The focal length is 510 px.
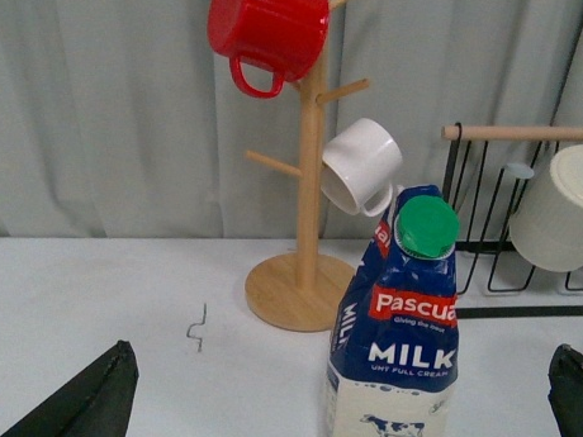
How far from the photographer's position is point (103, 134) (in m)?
0.528

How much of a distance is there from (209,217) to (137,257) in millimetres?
96

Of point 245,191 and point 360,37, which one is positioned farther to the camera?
point 245,191

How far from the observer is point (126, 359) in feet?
0.307

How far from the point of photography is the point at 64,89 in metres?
0.511

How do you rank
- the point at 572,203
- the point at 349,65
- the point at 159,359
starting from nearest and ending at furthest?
the point at 572,203, the point at 159,359, the point at 349,65

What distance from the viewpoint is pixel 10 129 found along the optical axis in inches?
20.58

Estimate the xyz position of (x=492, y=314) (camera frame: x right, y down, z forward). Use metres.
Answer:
(0.203, 0.097, 0.507)

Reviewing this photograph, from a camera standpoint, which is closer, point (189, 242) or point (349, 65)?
point (349, 65)

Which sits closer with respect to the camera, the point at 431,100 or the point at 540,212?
the point at 540,212

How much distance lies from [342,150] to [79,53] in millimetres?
263

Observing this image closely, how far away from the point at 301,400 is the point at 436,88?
1.077 ft

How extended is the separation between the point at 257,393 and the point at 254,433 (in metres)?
0.041

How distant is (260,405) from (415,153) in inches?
12.28

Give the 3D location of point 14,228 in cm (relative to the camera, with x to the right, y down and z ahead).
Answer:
(-33.8, 1.3, 61.2)

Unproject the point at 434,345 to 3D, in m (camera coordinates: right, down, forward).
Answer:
(0.074, 0.066, 0.260)

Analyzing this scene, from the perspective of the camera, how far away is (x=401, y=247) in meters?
0.249

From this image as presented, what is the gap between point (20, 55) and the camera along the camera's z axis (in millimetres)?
487

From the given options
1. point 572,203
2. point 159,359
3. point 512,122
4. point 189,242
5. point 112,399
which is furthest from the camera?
point 189,242

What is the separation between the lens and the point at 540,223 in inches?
17.90

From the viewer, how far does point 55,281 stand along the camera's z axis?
0.544 meters

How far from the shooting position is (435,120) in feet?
1.759

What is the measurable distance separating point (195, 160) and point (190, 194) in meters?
0.047
